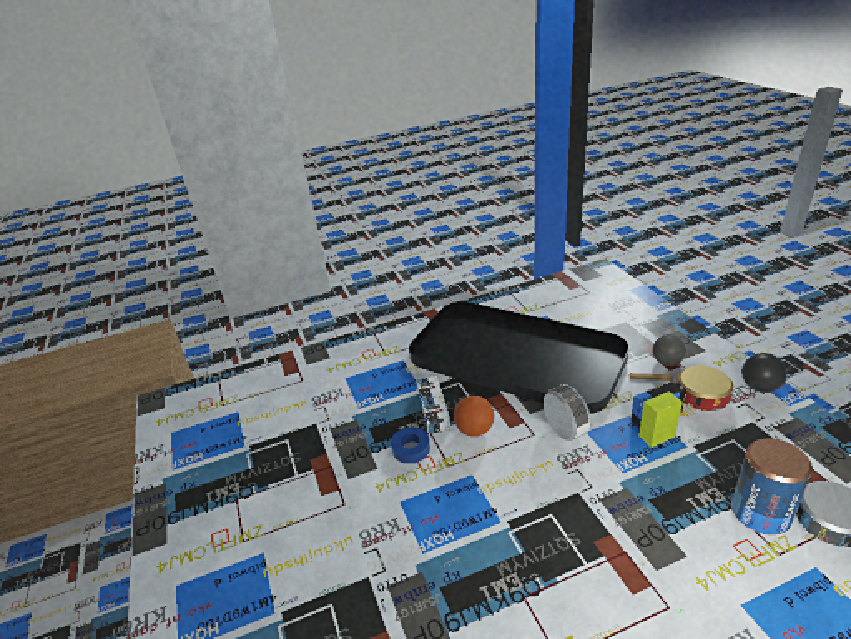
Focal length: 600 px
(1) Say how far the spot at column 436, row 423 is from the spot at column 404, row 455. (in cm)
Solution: 8.2 cm.
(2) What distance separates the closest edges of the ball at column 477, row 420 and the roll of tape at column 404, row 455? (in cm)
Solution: 4.8 cm.
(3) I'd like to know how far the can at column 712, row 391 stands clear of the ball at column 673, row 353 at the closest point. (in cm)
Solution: 2.8 cm.
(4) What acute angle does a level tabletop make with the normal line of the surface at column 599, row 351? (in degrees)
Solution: 90°.
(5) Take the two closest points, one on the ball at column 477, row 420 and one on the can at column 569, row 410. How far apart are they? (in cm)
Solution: 8.2 cm.
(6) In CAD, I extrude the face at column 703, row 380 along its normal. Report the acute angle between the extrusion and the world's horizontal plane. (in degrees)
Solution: 90°.
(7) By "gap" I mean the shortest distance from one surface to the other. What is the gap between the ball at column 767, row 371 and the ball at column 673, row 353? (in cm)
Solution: 9.2 cm.
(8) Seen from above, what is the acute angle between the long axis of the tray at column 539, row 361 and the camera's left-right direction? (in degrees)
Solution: 30°.
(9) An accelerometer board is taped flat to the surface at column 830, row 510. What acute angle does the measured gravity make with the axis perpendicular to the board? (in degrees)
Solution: 0°.
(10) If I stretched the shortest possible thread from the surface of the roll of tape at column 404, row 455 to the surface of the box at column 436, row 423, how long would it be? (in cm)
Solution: 1.1 cm.
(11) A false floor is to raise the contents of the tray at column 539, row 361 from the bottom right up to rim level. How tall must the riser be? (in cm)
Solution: 2.3 cm.
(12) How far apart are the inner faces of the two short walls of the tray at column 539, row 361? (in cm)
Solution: 38.8 cm.
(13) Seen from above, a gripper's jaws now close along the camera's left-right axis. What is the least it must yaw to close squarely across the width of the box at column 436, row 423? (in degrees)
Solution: 6°.
